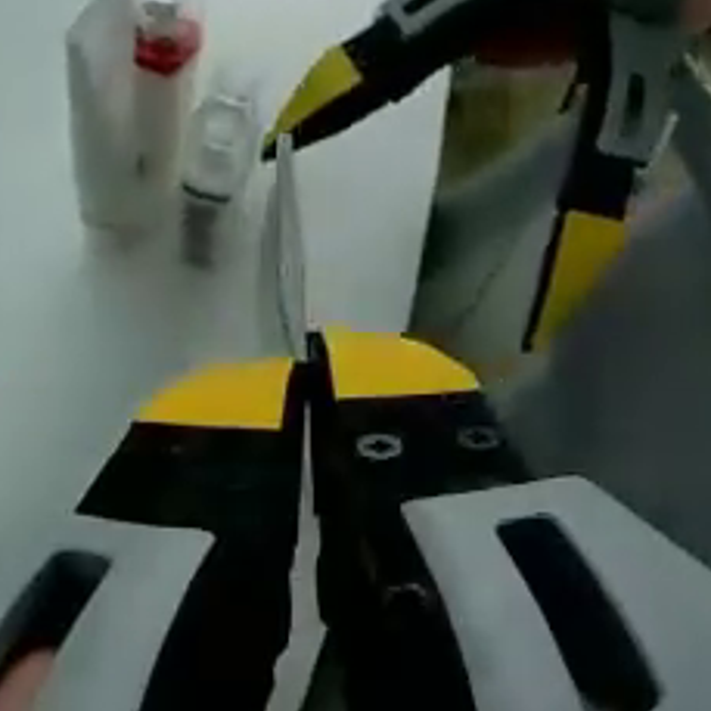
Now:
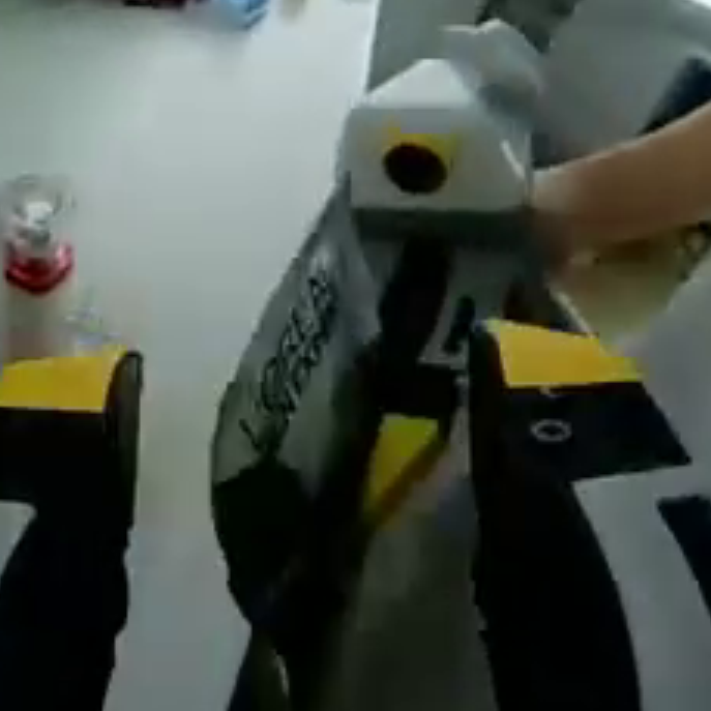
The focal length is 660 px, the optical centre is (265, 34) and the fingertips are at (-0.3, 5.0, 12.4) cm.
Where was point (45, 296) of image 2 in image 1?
[175, 76]
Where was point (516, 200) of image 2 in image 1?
out of view
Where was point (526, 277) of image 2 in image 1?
[680, 53]
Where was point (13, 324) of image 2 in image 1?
[145, 111]
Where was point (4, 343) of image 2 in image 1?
[135, 133]
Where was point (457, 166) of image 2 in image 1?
out of view
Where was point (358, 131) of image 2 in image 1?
out of view
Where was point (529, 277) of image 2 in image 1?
[681, 54]
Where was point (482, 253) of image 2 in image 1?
[634, 23]
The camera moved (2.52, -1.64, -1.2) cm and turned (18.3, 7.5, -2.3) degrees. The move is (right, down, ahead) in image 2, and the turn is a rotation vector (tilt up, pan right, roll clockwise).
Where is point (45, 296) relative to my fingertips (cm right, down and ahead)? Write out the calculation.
Match in image 1: (175, 76)
Lens distortion: too large to triangulate
Depth ≈ 32.7 cm
Right of the camera ≈ -12.1 cm
Down from the camera ≈ 14.4 cm
Offset = (right, down, depth) - fingertips = (-12.1, 14.4, 32.7) - (-0.3, 5.0, 12.4) = (-11.8, 9.4, 20.3) cm
Would closing now pinch that exact spot? no
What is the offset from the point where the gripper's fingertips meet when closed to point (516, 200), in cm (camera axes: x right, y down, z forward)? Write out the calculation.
Match in image 1: out of view, so can't triangulate
Depth ≈ 23.7 cm
Right of the camera ≈ 9.7 cm
Down from the camera ≈ 6.4 cm
Offset = (right, down, depth) - fingertips = (9.7, 6.4, 23.7) - (-0.3, 5.0, 12.4) = (10.0, 1.4, 11.3) cm
Would closing now pinch that exact spot? no
